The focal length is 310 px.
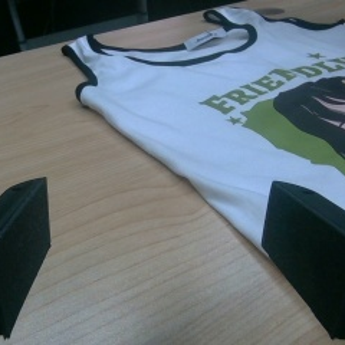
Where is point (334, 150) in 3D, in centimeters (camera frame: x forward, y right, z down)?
(21.6, 10.2, -1.4)

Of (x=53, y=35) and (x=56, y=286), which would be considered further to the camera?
(x=53, y=35)

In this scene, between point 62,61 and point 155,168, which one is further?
point 62,61

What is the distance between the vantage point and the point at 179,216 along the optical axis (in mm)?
173

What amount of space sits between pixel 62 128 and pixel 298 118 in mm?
183

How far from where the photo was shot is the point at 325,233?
0.257 feet

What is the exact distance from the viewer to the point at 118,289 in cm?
13.8

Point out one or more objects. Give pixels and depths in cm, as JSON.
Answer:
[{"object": "shirt", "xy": [253, 108], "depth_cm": 26.2}]

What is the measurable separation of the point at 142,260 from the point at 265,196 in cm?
7.6

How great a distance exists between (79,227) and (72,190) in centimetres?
3.3

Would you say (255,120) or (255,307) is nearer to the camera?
(255,307)

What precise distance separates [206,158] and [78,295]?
114mm

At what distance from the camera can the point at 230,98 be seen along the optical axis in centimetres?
27.6

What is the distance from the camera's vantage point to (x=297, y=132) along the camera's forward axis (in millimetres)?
232

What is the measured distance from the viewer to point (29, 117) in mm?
265

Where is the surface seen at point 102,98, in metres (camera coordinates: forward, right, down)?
(0.260, -0.060, -0.063)

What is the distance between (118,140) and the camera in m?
0.23

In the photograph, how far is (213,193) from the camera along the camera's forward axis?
18.0cm
